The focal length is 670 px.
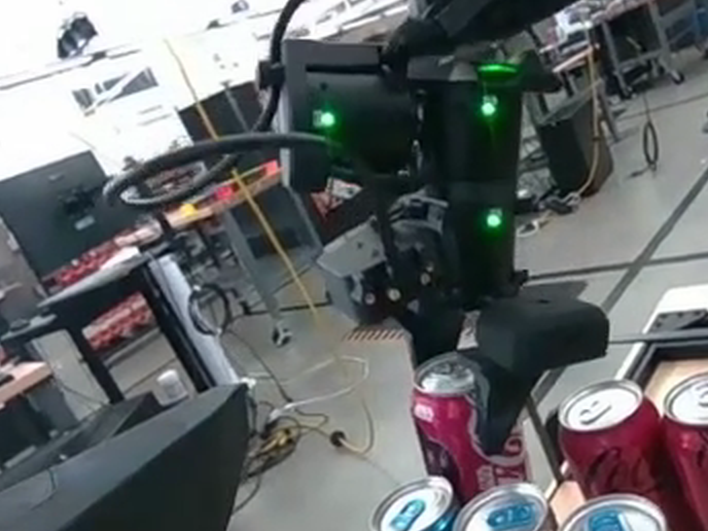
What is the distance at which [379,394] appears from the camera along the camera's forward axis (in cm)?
305.4

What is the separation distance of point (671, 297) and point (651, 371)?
16.9 cm

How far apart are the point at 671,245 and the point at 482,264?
3046 millimetres

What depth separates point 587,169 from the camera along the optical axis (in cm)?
437.7

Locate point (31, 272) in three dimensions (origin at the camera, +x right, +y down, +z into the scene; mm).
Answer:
(-1356, 36, 2994)

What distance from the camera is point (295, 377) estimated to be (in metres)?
3.712

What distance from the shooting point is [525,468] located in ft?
1.292

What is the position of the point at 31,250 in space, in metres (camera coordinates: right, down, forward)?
(-1.343, -0.060, 2.973)

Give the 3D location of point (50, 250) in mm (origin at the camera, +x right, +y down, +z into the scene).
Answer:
(-1297, -62, 3038)

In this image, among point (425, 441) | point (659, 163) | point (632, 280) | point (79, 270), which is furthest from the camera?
point (659, 163)

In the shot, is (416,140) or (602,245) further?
(602,245)

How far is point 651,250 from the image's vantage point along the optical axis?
3126mm

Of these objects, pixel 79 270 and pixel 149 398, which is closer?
pixel 149 398

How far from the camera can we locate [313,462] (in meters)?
2.759

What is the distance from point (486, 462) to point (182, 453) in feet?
1.066

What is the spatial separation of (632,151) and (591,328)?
16.204 ft

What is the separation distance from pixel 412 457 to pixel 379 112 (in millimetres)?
2267

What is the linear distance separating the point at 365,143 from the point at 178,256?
336.4 cm

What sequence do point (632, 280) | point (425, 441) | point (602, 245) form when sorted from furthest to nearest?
point (602, 245) > point (632, 280) > point (425, 441)

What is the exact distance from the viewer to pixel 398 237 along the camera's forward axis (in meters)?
0.353

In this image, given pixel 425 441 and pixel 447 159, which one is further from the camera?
pixel 425 441

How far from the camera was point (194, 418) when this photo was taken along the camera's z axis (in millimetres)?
93

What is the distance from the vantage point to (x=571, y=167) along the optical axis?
4.407 m
